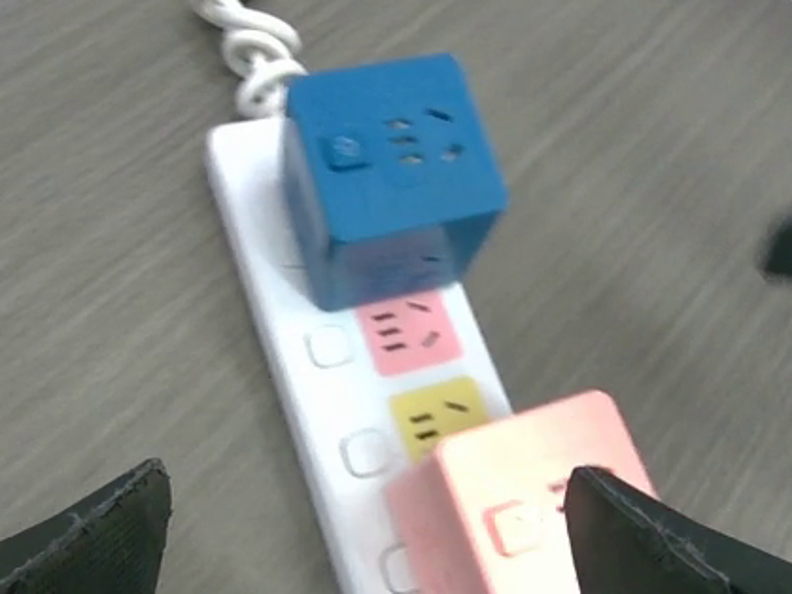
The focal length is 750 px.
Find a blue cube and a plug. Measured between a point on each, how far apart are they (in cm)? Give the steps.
Blue cube: pixel (396, 192), depth ≈ 22.6 cm
Plug: pixel (475, 507), depth ≈ 20.1 cm
Offset in the image plane ≈ 9.4 cm
Depth offset = 22.6 − 20.1 = 2.5 cm
Straight-line distance = √(offset in the image plane² + depth offset²) = √(9.4² + 2.5²) = 9.7 cm
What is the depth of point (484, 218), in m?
0.233
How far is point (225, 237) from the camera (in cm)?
31.0
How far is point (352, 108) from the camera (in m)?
0.231
